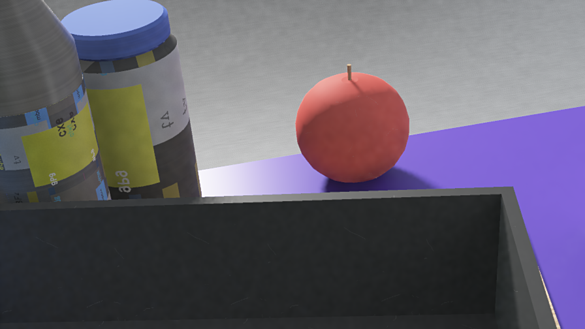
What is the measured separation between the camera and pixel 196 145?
2.000 m

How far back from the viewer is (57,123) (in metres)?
0.402

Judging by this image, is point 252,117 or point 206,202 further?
point 252,117

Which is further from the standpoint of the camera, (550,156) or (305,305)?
(550,156)

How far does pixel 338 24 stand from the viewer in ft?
8.589

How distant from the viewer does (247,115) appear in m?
2.116

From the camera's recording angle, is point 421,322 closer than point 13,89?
No

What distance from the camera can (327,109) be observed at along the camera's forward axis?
20.05 inches

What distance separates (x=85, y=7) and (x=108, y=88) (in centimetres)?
6.3

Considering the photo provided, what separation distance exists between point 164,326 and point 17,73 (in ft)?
0.486

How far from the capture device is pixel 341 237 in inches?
15.72

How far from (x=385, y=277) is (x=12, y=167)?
191 mm

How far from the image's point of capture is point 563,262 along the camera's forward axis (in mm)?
457

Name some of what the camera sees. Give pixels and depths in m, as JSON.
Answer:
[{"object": "jar", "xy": [136, 98], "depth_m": 0.458}]

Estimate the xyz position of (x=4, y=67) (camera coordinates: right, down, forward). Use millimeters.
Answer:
(-132, -45, 379)

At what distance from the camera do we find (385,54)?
238.3cm

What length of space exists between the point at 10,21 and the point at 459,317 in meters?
0.261

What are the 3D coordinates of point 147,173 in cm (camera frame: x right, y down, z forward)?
(-8.5, 0.6, 48.1)
